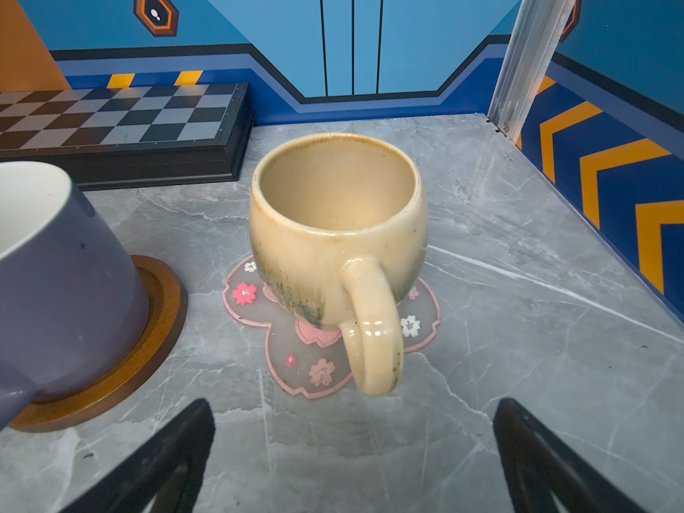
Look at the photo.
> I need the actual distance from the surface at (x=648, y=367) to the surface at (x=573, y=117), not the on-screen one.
About 28.4 centimeters
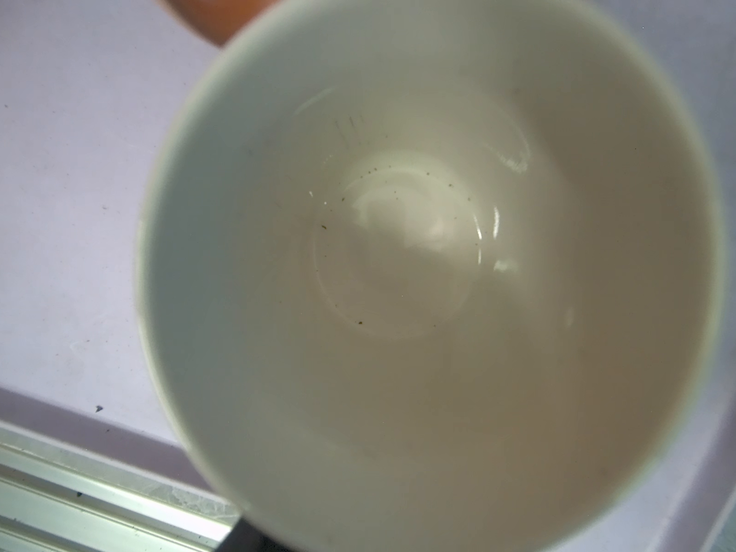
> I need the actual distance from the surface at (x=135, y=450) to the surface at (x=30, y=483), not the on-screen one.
About 7.4 centimeters
